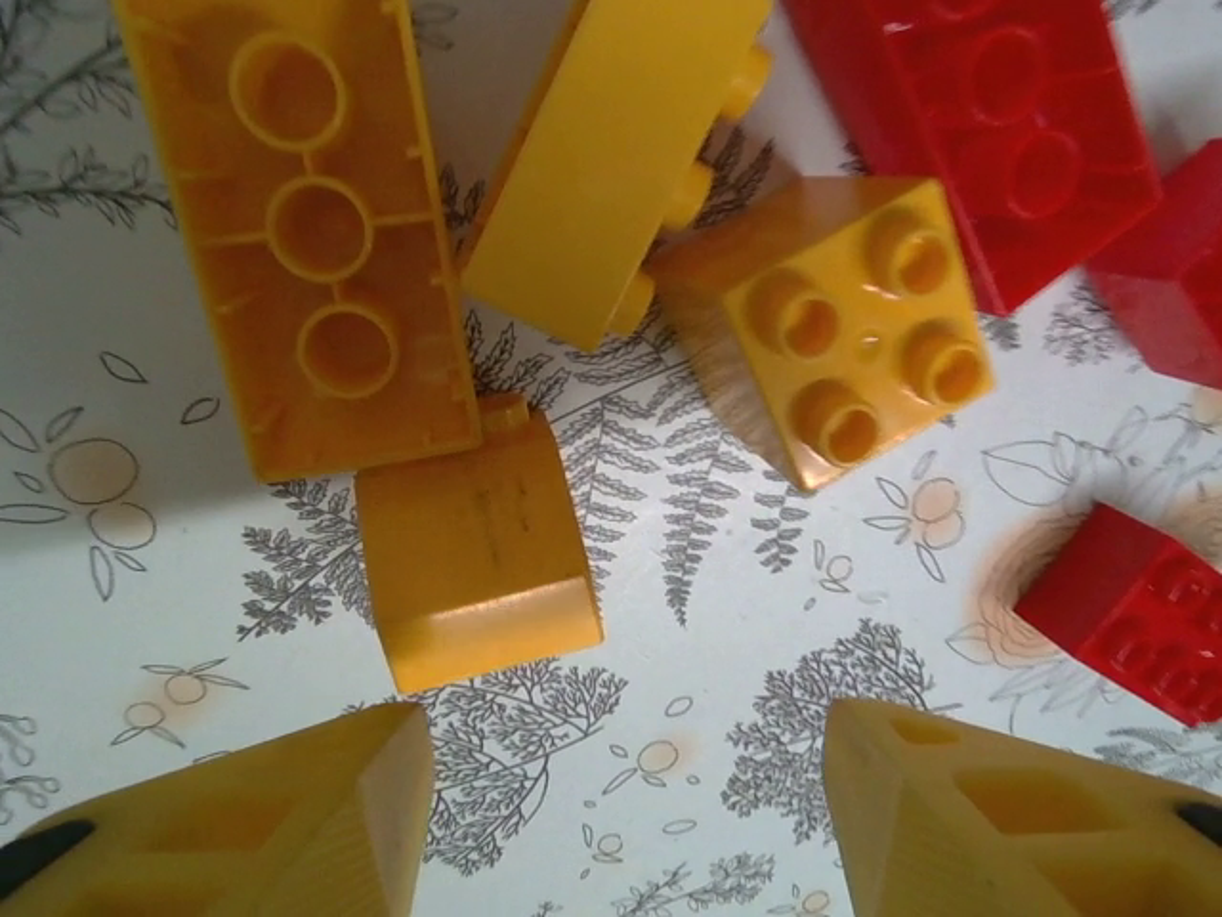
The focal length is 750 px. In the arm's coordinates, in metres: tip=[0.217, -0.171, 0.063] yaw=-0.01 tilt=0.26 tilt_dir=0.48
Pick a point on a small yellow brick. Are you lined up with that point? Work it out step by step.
Small yellow brick: at (478, 556)
Where the gripper would land: (598, 642)
Gap right in the picture: about -0.016 m
Gap up in the picture: about 0.015 m
Picture right, in the arm's axes = (cos(yaw), sin(yaw)) = (cos(-0.01), sin(-0.01)) = (1.000, -0.010)
Picture up, in the arm's axes = (-sin(yaw), cos(yaw)) = (0.010, 1.000)
Move = gap right * picture right + gap up * picture up = -0.016 * (1.000, -0.010) + 0.015 * (0.010, 1.000) = (-0.016, 0.015) m
Goal = tip + move = (0.217, -0.171) + (-0.016, 0.015) = (0.201, -0.156) m
Distance to move = sqrt((-0.016)^2 + 0.015^2) = 0.022 m
Lined up (within 0.02 m)? 0.022 >= 0.02, so no
